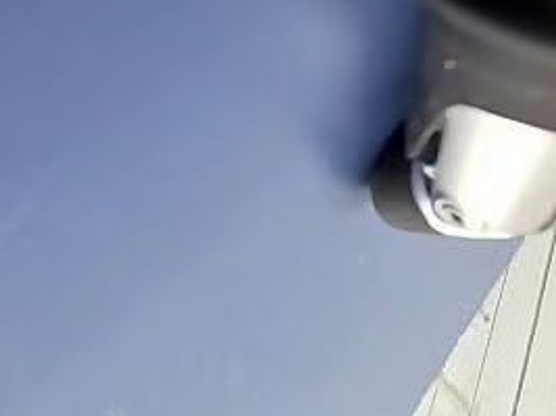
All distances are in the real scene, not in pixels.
- distance from the spot at pixel [423, 250] to the spot at pixel [28, 142]? Tell me briefly.
- Looks like 4.0 inches.
- distance from the spot at pixel [36, 254] to the spot at pixel [365, 400]? Tell me briefly.
- Looks like 3.9 inches.
- distance from the spot at pixel [455, 63] to the spot at pixel [26, 356]? Tell me briefly.
- Looks like 3.5 inches.
- What depth does the camera see the spot at pixel [26, 356] at? Tell me briefly.
- Roughly 3.5 inches.
- Which is further off, the spot at pixel [455, 63] or the spot at pixel [28, 142]? Answer in a sentence.
- The spot at pixel [455, 63] is farther.
